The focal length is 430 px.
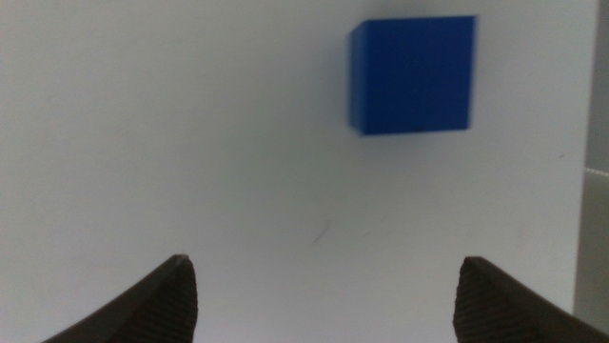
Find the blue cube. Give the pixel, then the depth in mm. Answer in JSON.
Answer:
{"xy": [414, 75], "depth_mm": 201}

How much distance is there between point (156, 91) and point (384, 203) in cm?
15.1

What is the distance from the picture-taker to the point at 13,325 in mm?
277

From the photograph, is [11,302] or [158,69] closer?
[158,69]

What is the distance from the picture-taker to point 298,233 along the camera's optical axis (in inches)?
10.56

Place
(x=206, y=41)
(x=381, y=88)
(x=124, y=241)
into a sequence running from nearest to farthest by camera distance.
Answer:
(x=381, y=88)
(x=206, y=41)
(x=124, y=241)

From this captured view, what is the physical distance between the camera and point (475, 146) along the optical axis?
0.850 feet

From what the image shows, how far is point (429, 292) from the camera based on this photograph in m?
0.275

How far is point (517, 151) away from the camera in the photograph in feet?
0.851

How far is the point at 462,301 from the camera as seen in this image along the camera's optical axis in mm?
113

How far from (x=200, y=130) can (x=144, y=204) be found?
5.8 centimetres

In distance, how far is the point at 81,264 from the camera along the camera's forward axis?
10.59 inches

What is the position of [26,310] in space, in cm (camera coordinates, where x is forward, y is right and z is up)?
(27.5, -17.8, -8.9)

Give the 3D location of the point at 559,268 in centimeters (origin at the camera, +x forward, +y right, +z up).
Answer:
(27.0, 15.9, -6.1)

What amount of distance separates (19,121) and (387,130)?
0.692 ft

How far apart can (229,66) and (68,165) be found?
11.2cm

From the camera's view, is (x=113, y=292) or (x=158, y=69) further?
(x=113, y=292)

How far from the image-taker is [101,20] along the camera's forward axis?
0.793 feet
